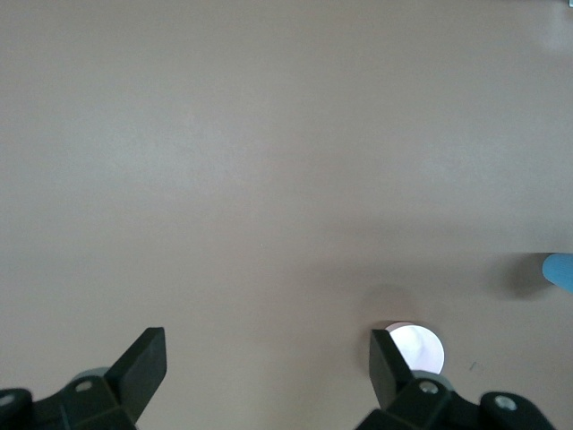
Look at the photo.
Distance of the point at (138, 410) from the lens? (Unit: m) I'd say 0.125 meters.
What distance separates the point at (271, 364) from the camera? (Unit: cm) Looks like 63.9 centimeters.
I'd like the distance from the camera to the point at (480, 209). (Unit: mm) The depth is 620 millimeters.
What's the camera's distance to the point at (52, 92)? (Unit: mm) Maybe 588 millimeters.
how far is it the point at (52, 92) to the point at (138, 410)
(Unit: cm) I'd say 64.8 centimeters.
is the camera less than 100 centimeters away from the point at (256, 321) Yes
